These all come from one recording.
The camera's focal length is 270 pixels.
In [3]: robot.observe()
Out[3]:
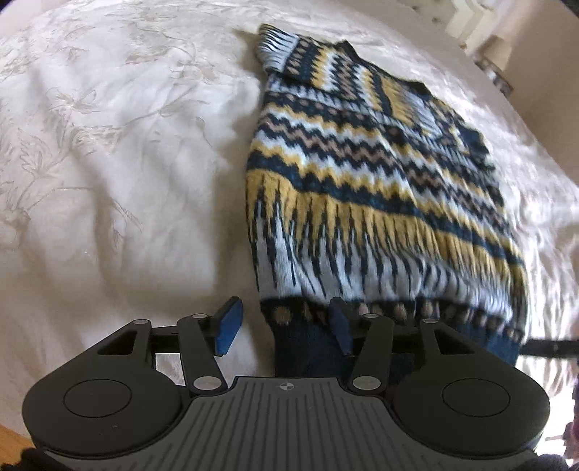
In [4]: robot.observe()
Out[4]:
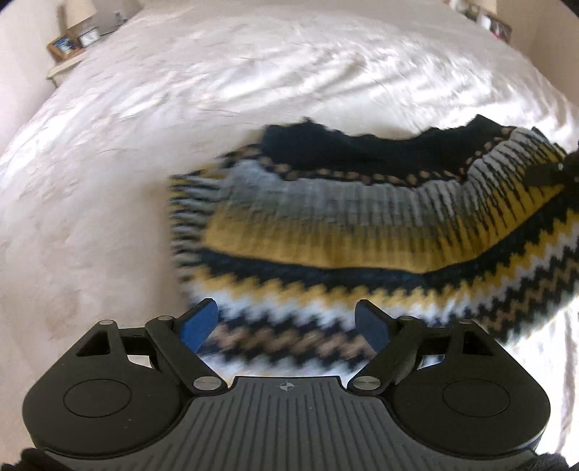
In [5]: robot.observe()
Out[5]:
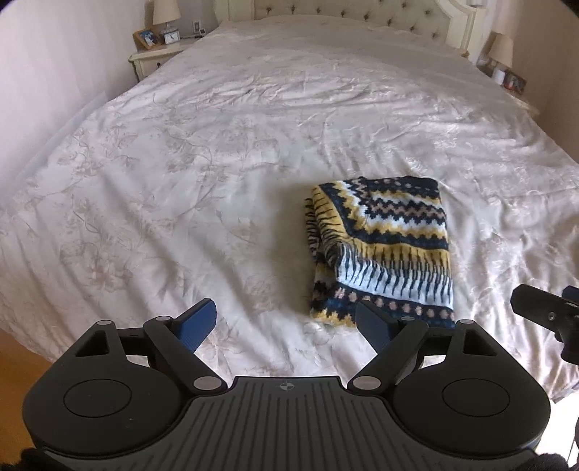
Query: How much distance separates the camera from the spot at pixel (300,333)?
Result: 9.9in
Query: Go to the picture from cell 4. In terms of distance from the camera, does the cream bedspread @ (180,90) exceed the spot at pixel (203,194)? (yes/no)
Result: Yes
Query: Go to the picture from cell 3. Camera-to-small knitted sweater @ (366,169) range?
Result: 9.1in
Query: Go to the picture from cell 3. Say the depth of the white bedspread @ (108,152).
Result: 6.6in
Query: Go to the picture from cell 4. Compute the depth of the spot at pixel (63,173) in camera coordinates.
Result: 10.5in
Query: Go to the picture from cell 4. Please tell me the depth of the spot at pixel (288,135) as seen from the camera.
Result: 10.8in
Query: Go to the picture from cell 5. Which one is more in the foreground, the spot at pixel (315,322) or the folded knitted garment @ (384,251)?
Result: The spot at pixel (315,322)
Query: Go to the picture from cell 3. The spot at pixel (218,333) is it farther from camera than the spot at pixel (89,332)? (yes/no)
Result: No
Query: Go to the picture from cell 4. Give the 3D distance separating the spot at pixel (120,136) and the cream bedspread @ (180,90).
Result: 4.8in
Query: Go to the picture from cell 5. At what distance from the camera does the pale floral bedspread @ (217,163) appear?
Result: 15.2in
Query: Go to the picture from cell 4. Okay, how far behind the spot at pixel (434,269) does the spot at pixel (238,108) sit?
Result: 4.4in
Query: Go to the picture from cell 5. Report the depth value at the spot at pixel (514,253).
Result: 12.3in
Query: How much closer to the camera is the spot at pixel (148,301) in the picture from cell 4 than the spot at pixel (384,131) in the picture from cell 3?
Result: 3.1in
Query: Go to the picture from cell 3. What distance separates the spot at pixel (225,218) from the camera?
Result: 6.9in
